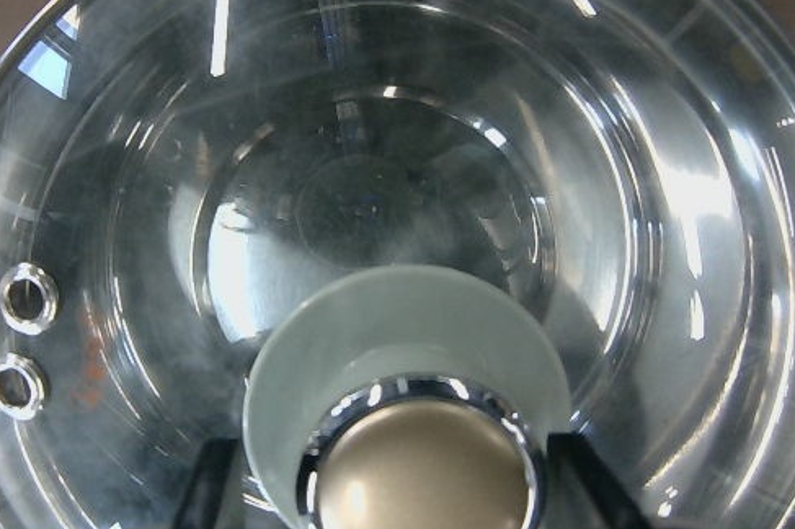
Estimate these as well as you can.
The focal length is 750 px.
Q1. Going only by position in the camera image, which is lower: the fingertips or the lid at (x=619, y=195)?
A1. The fingertips

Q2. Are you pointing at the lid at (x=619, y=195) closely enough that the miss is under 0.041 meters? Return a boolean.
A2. False

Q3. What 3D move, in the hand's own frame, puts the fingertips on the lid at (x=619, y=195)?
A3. Right by 0.079 meters, then up by 0.050 meters, then forward by 0.086 meters

